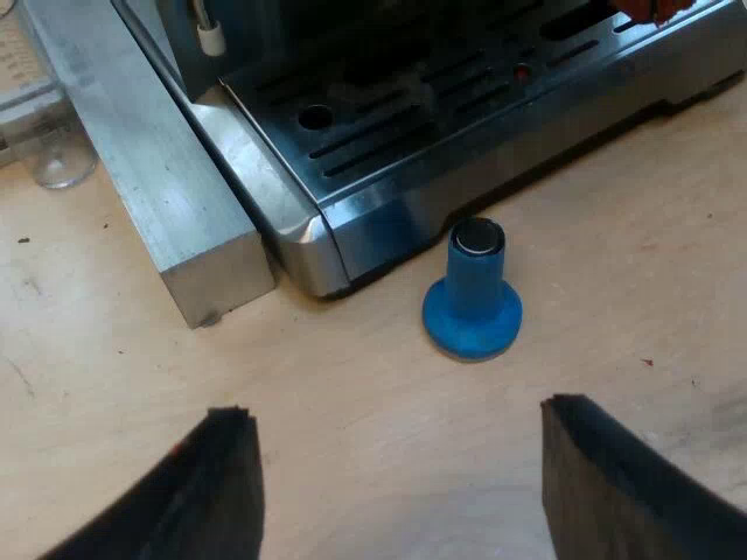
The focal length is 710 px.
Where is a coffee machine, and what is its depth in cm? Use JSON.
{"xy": [385, 210], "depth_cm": 35.2}
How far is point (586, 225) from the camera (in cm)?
39.8
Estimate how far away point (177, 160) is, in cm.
37.8
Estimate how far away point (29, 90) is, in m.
0.390
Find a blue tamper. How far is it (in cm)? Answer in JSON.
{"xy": [474, 292], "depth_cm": 32.4}
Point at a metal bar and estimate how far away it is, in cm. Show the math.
Position in the image: (153, 175)
Endpoints: (106, 168), (188, 124)
Span in the image = √((188 − 106)² + (168 − 124)²) = 93 px
True span ≈ 5.0 cm
Distance from the camera = focal length × true span ÷ span in the image = 710 × 5.0 ÷ 93 = 38.2 cm
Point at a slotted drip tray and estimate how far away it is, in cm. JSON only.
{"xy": [467, 105], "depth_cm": 37.8}
